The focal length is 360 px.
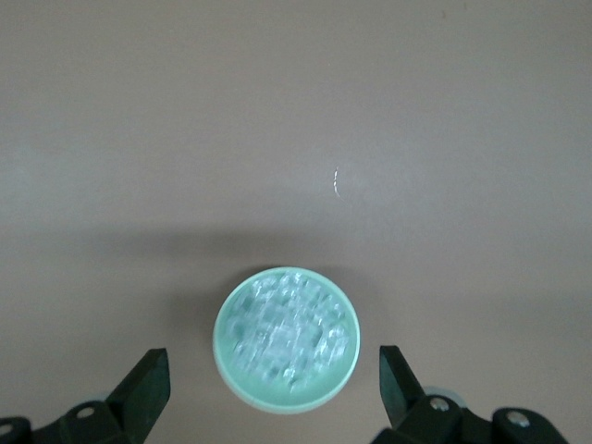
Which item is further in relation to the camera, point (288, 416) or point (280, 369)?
point (288, 416)

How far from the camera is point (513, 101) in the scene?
37.4 centimetres

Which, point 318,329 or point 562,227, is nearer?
point 318,329

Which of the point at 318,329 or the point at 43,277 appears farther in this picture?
the point at 43,277

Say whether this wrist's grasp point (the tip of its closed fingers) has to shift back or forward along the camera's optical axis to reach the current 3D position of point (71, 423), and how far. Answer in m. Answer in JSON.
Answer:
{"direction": "back", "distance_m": 0.065}

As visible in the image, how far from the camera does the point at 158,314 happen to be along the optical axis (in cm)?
38.1

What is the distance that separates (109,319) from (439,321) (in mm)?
354

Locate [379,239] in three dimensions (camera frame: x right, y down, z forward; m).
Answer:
(0.086, 0.017, 0.379)

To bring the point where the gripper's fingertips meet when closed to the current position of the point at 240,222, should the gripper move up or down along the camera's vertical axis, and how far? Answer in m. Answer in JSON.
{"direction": "up", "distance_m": 0.061}

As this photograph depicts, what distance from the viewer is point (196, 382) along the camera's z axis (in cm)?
38.4

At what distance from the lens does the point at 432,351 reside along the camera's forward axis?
38.4cm

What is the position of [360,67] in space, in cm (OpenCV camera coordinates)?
(6.5, -16.3, 37.2)

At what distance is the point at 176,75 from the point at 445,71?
0.924 ft

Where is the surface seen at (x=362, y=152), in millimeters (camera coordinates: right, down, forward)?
(67, -75, 375)

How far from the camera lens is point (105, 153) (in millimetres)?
374

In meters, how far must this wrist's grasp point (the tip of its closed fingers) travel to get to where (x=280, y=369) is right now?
0.206

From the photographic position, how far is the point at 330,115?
1.226 ft

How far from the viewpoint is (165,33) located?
369 mm

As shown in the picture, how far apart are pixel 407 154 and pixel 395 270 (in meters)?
0.124

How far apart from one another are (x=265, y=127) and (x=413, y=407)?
31.7 centimetres

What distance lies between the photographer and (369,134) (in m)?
0.375

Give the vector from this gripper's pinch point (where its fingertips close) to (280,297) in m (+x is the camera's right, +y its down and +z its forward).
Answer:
(-0.006, 0.012, 0.185)

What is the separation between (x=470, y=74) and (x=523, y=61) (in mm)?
57

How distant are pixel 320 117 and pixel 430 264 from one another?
194 millimetres

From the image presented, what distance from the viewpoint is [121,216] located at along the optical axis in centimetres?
37.7
